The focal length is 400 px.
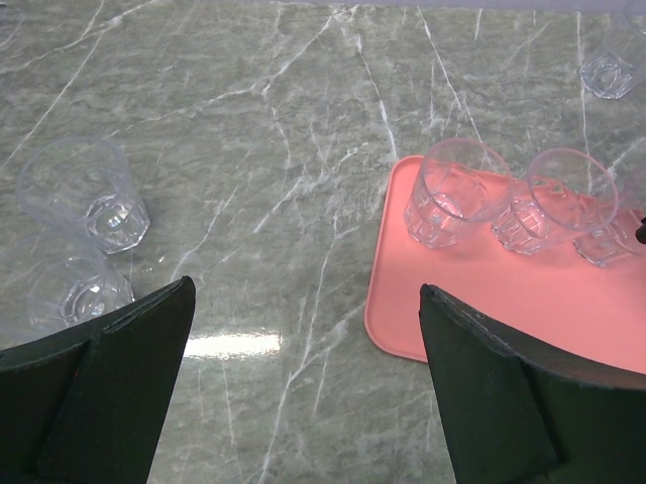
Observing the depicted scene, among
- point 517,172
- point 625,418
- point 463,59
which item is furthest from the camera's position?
point 463,59

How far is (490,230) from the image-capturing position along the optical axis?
42.7cm

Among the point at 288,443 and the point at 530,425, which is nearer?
the point at 530,425

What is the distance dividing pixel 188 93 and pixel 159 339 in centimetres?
41.6

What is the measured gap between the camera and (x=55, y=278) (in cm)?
37.4

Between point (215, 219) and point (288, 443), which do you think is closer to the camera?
point (288, 443)

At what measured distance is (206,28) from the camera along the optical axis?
50.2cm

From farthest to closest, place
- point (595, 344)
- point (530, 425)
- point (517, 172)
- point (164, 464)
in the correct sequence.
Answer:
point (517, 172)
point (595, 344)
point (164, 464)
point (530, 425)

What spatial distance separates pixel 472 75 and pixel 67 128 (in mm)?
494

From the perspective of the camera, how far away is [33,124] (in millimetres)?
432

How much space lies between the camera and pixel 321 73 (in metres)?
0.490

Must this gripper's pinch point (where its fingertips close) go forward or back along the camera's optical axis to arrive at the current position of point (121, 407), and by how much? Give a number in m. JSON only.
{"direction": "back", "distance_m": 0.052}

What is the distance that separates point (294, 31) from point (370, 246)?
0.309m

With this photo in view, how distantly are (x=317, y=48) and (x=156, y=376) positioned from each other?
486 millimetres

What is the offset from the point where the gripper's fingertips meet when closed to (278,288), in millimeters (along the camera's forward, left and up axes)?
(239, 37, -26)

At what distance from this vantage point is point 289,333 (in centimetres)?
37.4

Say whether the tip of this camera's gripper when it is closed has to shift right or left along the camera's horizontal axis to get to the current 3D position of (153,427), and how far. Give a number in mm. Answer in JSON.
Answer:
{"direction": "left", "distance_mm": 44}

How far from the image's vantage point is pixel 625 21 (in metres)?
0.557

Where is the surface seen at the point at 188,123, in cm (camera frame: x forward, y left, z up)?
(44.8, 15.2, 13.8)

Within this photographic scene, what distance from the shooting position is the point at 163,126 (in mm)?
444

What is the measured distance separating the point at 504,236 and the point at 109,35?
526mm

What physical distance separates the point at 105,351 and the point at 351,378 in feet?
0.988

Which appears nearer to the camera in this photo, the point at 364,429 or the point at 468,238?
the point at 364,429

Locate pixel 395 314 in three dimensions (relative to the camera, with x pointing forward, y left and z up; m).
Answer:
(0.386, -0.072, -0.068)

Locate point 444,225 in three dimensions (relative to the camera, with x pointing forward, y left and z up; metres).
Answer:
(0.352, -0.110, 0.017)

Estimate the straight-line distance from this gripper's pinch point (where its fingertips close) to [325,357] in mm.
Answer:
236

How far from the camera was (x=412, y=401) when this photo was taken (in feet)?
1.182
